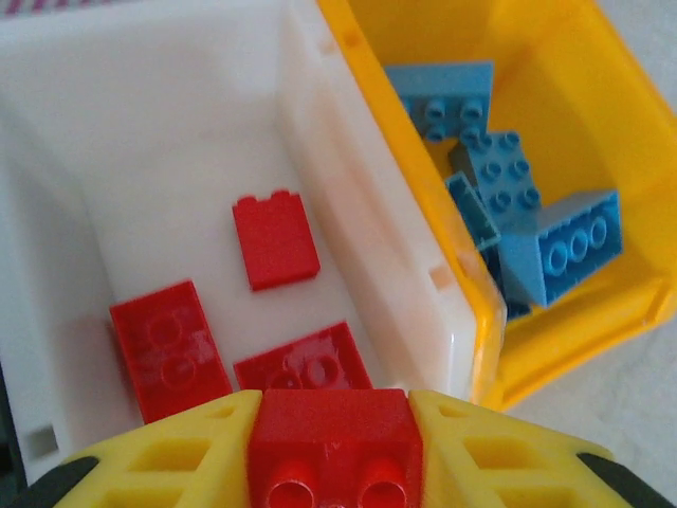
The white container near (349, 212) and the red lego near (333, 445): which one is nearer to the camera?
The red lego
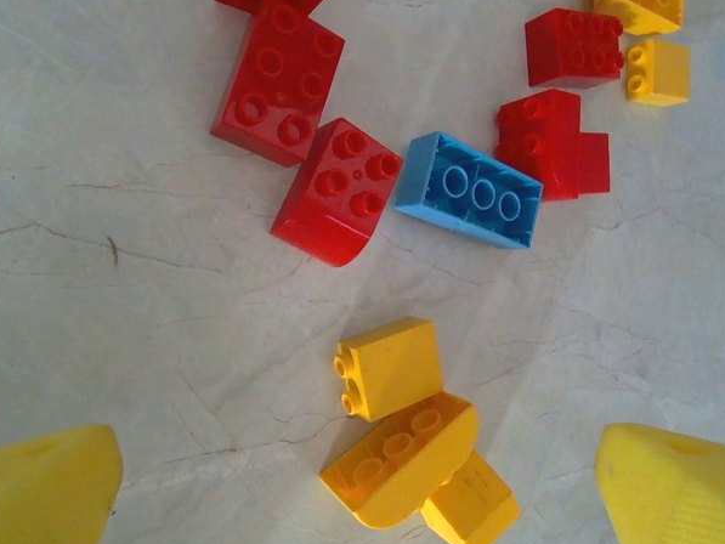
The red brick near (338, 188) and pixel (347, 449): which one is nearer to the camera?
The red brick near (338, 188)
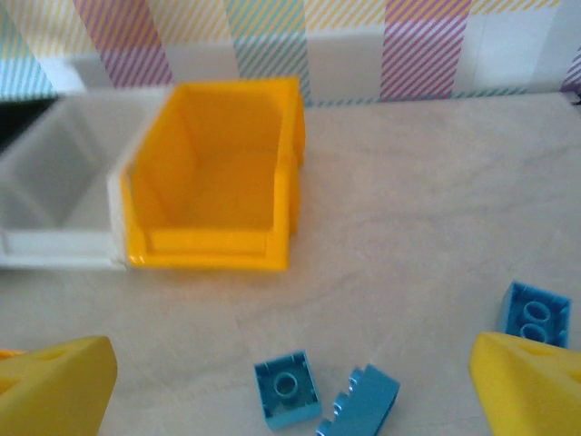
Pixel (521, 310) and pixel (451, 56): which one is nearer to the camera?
Pixel (521, 310)
